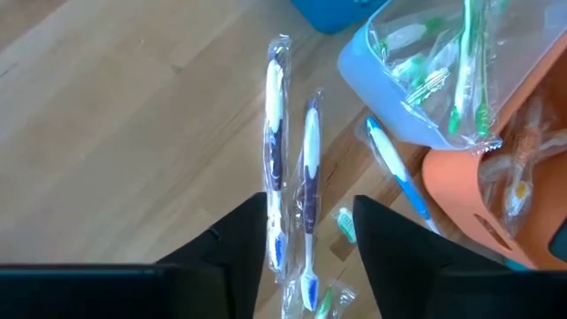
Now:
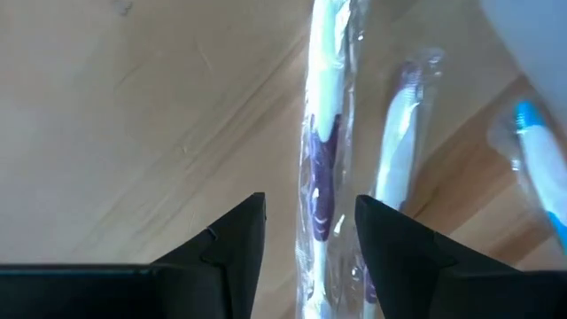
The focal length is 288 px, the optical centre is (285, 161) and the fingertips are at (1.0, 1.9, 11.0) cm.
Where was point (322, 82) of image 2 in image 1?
[273, 104]
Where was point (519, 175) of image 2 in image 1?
[376, 156]
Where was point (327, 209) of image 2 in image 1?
[279, 170]
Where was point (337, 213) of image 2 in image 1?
[284, 173]
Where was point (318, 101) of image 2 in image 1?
[271, 113]
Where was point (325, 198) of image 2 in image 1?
[277, 163]
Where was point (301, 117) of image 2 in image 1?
[263, 122]
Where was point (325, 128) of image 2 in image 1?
[275, 126]
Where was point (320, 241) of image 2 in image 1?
[276, 190]
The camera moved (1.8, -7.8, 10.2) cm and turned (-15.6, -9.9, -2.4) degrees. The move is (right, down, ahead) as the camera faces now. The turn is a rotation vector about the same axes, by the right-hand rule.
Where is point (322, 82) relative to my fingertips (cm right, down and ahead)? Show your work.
Same point in image 1: (273, 104)
Lens distortion: small
Without the rotation = (273, 104) rotated by (15.6, 9.9, 2.4) degrees = (329, 15)
Shift in y = 15 − 82 = -67 px
Pixels from centre = 15 − 161 = -146 px
Depth = (focal length × move down − pixels from centre × move ahead) ÷ shift = (288 × (-7.8) − (-146) × 10.2) ÷ (-67) = (-2246.4 − (-1489.2)) ÷ (-67) = -757.2 ÷ (-67) = 11.3 cm
Right of the camera = (x − centre x) × depth ÷ focal length = (322 − 285) × 11.3 ÷ 288 = 1.5 cm
Down from the camera = (y − centre y) × depth ÷ focal length = (82 − 161) × 11.3 ÷ 288 = -3.1 cm
From the fingertips = (right, down, depth) − fingertips = (1.5, -3.1, 11.3) − (1.0, 1.9, 11.0) = (0.5, -5.0, 0.3) cm
Is that point where the fingertips would close? no
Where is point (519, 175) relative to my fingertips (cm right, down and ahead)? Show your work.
Same point in image 1: (376, 156)
Lens distortion: small
Without the rotation = (376, 156) rotated by (15.6, 9.9, 2.4) degrees = (442, 77)
Shift in y = 77 − 175 = -98 px
Pixels from centre = 77 − 161 = -84 px
Depth = (focal length × move down − pixels from centre × move ahead) ÷ shift = (288 × (-7.8) − (-84) × 10.2) ÷ (-98) = (-2246.4 − (-856.8)) ÷ (-98) = -1389.6 ÷ (-98) = 14.2 cm
Right of the camera ≈ 11.7 cm
Down from the camera ≈ 0.7 cm
From the fingertips = (right, down, depth) − fingertips = (11.7, 0.7, 14.2) − (1.0, 1.9, 11.0) = (10.7, -1.2, 3.2) cm
Is that point where the fingertips would close? no
